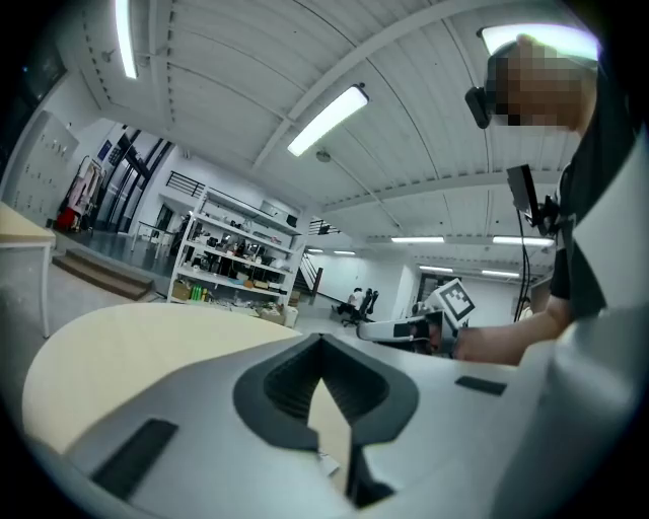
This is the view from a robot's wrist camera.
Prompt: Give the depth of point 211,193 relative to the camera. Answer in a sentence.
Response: I'd say 189 centimetres.

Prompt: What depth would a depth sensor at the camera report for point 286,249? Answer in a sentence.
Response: That's 278 centimetres.

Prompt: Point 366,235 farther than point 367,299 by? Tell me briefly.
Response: 90 centimetres more distance.

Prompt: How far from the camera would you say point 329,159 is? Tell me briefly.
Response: Depth: 170 centimetres.

